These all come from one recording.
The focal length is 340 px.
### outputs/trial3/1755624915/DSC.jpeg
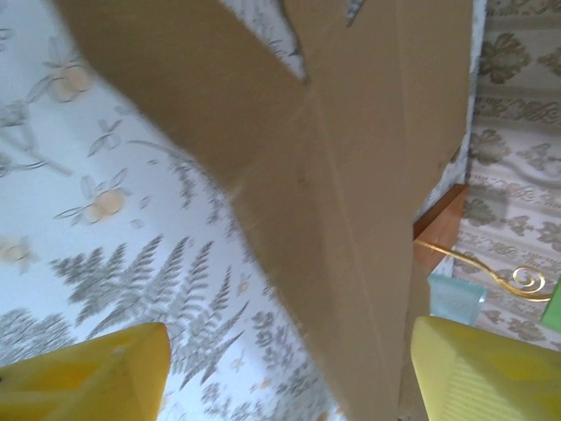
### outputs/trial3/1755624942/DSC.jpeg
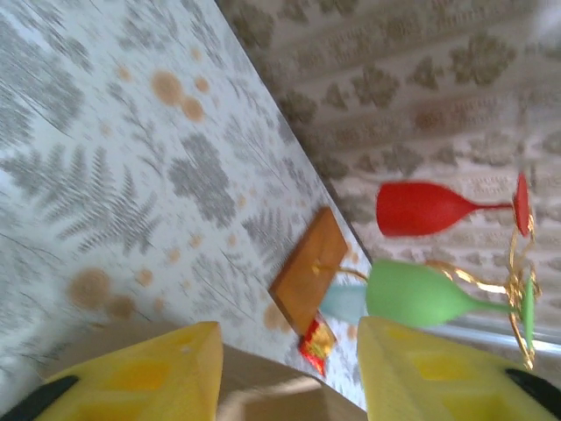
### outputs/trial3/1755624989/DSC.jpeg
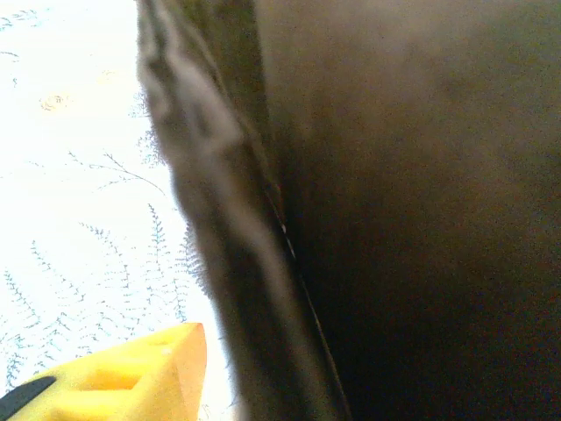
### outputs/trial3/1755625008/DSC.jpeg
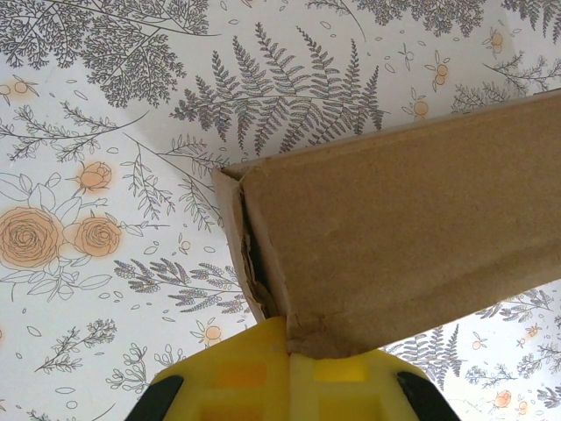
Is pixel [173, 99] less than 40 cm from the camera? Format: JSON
{"result": true}
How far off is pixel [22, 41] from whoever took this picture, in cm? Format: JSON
{"result_cm": 20.6}
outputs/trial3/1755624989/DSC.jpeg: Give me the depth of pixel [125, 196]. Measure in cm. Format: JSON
{"result_cm": 20.4}
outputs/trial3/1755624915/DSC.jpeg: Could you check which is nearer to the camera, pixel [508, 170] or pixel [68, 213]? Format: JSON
{"result": "pixel [68, 213]"}
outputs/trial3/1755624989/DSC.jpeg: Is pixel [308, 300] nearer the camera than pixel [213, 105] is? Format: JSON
{"result": true}
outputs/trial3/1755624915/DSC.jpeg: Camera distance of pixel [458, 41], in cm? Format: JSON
{"result_cm": 38.7}
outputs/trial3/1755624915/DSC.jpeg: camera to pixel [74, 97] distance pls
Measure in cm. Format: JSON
{"result_cm": 14.4}
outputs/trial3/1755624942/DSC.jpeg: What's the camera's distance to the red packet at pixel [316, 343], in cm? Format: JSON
{"result_cm": 61.2}
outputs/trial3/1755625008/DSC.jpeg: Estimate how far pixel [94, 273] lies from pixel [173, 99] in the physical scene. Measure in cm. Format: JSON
{"result_cm": 12.8}
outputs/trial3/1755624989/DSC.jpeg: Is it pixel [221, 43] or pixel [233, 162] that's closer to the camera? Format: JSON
{"result": "pixel [233, 162]"}
